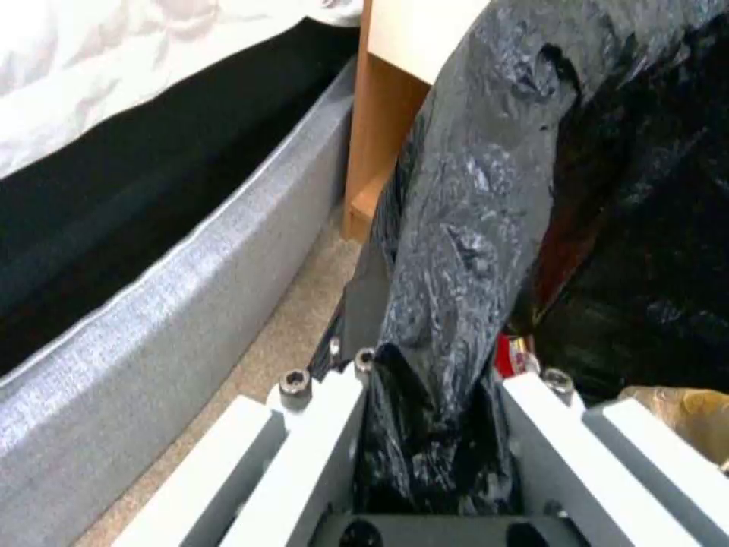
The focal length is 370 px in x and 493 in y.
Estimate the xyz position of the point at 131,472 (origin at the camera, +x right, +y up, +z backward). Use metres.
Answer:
(-0.272, -0.176, -0.426)

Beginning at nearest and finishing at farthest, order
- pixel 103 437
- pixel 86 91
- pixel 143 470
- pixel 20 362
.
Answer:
pixel 86 91
pixel 20 362
pixel 103 437
pixel 143 470

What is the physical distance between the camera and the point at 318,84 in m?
0.57

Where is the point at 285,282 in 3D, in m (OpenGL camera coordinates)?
(-0.127, -0.011, -0.592)

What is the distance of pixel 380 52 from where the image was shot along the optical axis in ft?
1.62

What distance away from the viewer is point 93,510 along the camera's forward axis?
0.40 metres

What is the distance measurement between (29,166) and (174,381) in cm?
21.8

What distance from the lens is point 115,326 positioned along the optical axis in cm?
34.7

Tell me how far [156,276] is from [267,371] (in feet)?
0.69

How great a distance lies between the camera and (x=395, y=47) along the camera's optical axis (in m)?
0.48

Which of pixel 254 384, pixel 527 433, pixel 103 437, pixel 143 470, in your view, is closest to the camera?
pixel 527 433

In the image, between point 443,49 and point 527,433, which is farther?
point 443,49

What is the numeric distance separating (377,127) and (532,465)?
0.58 meters

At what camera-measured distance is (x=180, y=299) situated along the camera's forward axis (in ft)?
1.25

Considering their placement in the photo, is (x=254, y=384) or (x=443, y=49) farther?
(x=254, y=384)

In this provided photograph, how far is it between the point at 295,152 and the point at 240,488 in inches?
19.30

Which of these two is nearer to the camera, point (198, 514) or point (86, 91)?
point (198, 514)

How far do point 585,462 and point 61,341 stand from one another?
41.0 cm

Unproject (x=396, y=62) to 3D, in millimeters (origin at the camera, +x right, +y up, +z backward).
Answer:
(42, 209, -489)

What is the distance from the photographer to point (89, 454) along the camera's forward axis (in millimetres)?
358

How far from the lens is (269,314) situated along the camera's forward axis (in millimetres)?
577

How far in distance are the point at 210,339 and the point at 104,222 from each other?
0.16 metres

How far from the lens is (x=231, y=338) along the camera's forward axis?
1.628 ft
